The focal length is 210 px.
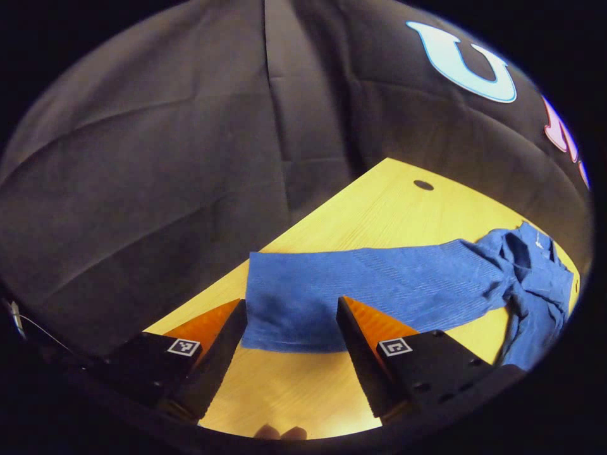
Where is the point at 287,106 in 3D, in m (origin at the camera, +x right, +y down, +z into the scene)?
(-0.044, -0.442, 0.541)

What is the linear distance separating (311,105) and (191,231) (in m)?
0.583

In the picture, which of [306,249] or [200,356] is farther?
[306,249]

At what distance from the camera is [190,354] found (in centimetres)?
5.9

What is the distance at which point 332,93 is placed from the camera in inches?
20.58

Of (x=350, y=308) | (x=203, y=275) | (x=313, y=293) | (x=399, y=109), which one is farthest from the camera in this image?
(x=203, y=275)

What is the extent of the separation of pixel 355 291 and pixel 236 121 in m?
0.559

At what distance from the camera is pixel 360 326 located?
0.100m

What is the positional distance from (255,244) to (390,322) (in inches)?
26.67

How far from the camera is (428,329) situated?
0.139 meters

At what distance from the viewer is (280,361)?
125 mm

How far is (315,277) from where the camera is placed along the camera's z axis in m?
0.195

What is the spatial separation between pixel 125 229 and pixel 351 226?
1.662 feet

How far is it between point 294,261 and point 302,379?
0.133 m

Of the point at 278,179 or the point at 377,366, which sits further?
the point at 278,179

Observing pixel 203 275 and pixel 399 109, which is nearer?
pixel 399 109

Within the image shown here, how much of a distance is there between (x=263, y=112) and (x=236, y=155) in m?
0.186

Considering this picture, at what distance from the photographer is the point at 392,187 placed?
1.228 feet

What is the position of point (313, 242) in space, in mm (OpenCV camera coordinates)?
(12, 20, 239)

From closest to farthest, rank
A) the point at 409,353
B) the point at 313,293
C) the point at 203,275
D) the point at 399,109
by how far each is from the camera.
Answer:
the point at 409,353 < the point at 313,293 < the point at 399,109 < the point at 203,275

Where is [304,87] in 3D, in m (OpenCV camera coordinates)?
(0.013, -0.507, 0.500)

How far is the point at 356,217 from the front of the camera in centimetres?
28.2

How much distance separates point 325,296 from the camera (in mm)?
178
